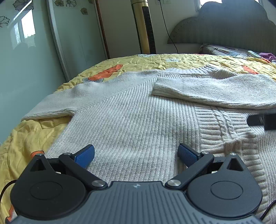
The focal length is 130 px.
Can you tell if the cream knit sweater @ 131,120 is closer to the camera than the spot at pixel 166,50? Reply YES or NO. YES
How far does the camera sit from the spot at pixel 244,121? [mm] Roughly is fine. 153mm
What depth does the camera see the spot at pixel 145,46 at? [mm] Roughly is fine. 947mm
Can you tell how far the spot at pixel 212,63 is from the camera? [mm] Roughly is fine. 445mm
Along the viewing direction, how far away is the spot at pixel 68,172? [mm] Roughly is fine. 74mm
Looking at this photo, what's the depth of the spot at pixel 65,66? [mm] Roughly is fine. 824mm
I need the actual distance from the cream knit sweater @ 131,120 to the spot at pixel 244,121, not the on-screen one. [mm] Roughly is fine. 187mm
